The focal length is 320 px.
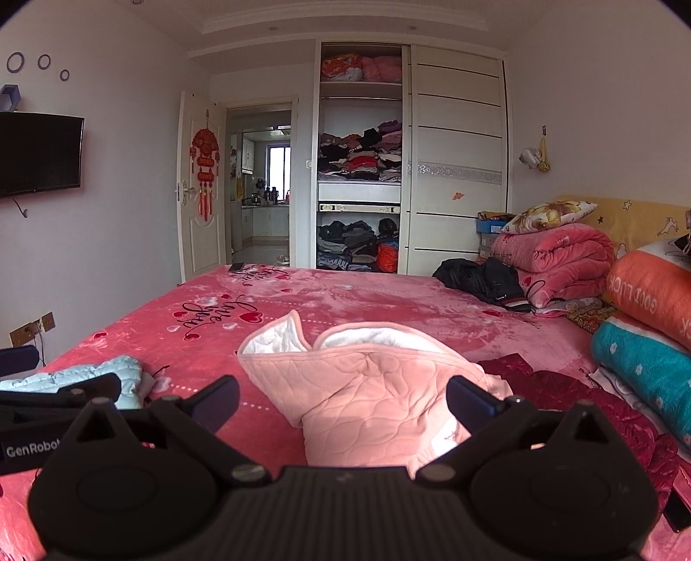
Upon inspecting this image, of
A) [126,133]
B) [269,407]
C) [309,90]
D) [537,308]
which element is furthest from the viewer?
[309,90]

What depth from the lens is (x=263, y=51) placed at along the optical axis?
2140mm

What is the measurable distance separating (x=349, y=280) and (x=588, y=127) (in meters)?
1.58

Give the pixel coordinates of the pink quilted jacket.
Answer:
(367, 389)

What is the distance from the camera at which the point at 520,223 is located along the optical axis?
4.218 feet

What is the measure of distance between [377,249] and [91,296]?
7.214ft

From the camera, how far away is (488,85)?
204.7cm

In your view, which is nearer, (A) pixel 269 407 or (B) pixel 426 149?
(A) pixel 269 407

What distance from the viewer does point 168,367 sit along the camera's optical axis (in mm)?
657

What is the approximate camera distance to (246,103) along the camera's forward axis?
2.60 metres

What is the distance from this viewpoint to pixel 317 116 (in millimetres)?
2199

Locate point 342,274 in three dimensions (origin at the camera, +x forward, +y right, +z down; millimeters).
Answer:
(1611, -24, -144)

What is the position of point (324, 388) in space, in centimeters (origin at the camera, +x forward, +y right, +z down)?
(43.6, -3.1, 11.9)

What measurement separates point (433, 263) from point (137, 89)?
2702 millimetres

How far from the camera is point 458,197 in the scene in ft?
7.81

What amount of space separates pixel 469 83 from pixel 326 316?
7.837 feet

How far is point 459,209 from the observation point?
7.892ft

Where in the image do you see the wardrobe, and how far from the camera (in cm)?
(410, 164), 233.3 cm

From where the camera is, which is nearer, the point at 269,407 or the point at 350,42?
the point at 269,407
